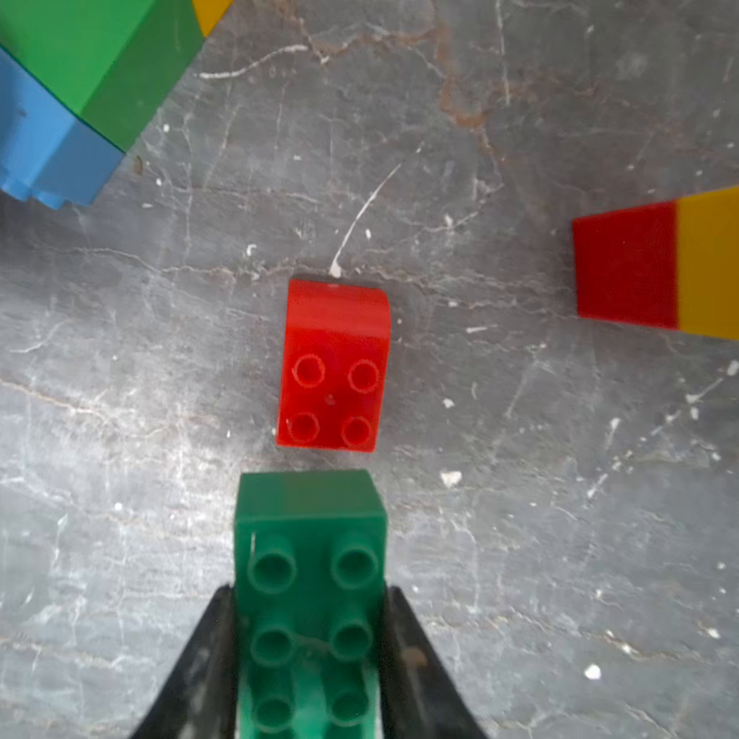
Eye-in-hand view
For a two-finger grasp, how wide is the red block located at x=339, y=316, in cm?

~3 cm

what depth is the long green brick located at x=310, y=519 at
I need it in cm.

~8 cm

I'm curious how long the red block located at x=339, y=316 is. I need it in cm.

~5 cm

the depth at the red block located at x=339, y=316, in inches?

~5 in

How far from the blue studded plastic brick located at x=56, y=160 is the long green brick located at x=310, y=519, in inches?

~4 in

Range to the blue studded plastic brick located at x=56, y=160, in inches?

~4 in

